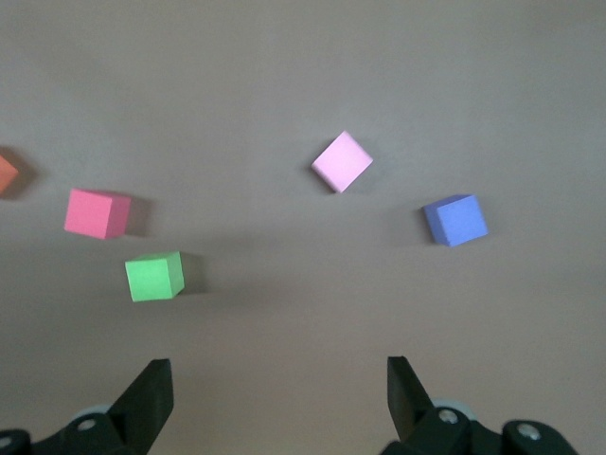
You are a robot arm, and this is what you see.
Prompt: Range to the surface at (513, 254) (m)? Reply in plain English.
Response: 0.588 m, roughly.

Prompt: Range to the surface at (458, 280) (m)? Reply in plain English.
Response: Estimated at 0.592 m.

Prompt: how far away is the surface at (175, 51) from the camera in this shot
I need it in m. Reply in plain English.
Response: Roughly 0.546 m from the viewpoint.

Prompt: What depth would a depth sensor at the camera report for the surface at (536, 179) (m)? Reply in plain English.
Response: Somewhere near 0.573 m.

